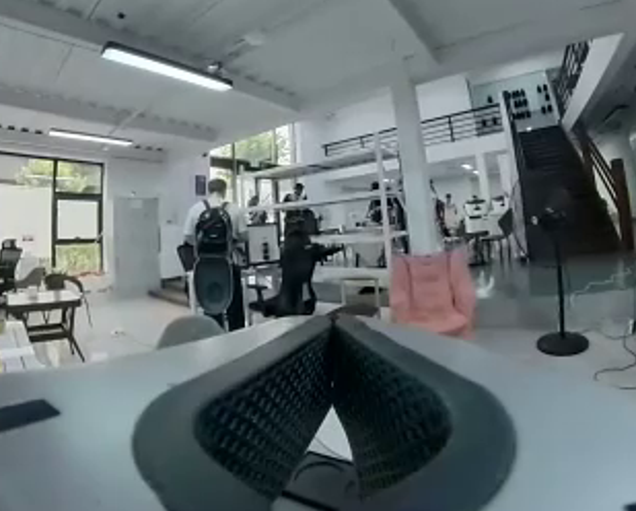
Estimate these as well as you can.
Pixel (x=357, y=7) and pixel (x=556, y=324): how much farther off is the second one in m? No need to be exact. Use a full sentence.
From the camera, pixel (x=556, y=324) is more distant than pixel (x=357, y=7) by 0.5 metres.
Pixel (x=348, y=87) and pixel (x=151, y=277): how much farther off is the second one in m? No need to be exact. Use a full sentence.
From the camera, pixel (x=151, y=277) is more distant than pixel (x=348, y=87) by 2.5 metres.
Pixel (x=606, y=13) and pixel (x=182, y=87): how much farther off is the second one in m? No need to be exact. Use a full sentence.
From the camera, pixel (x=182, y=87) is more distant than pixel (x=606, y=13) by 1.7 metres.
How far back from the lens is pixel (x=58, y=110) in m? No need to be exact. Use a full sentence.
Judging by eye, pixel (x=58, y=110) is 3.1 metres from the camera.
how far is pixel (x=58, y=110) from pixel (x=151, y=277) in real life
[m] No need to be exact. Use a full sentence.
The distance from pixel (x=151, y=277) to pixel (x=58, y=110) is 3.5 metres.
